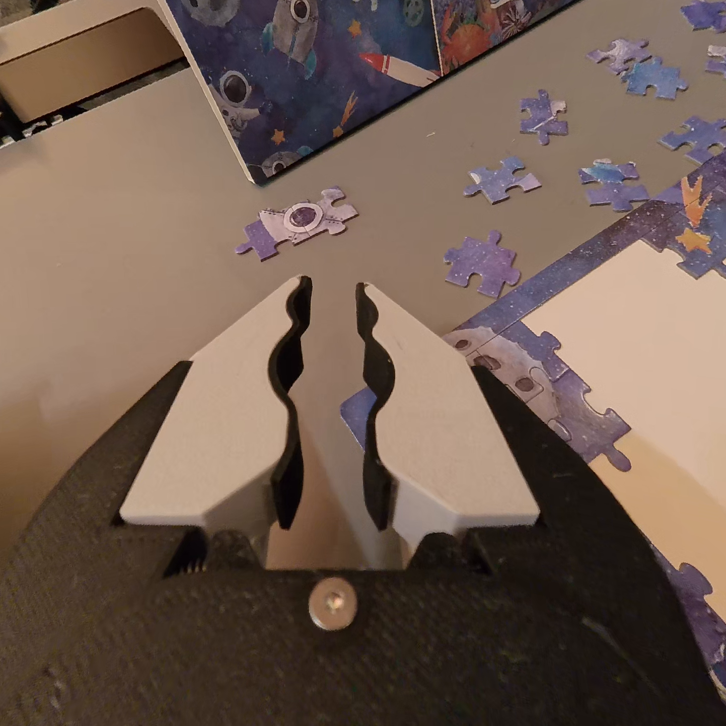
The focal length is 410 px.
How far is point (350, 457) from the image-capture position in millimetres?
178

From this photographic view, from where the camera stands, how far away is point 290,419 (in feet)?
0.27

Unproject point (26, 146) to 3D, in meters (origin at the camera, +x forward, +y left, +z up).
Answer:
(0.262, 0.242, 0.156)

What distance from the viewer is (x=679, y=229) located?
0.21 metres

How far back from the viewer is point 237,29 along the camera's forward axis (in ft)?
0.61

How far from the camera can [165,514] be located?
0.212ft

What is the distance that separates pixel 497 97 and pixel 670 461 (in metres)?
0.23

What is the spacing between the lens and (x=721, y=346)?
0.622ft

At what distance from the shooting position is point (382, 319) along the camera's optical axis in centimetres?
11.3

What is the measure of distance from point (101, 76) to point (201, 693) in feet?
1.34

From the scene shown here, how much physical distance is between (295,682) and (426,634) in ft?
0.05

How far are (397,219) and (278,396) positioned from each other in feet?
0.56

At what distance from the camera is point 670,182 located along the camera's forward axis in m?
0.23

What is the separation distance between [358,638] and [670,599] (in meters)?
0.04

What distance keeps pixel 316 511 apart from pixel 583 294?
6.29 inches

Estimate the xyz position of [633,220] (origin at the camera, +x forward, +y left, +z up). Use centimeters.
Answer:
(21.6, -14.0, 7.7)

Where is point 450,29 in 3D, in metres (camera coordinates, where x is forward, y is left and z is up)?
(0.247, -0.055, 0.217)

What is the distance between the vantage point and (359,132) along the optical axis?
0.25 meters
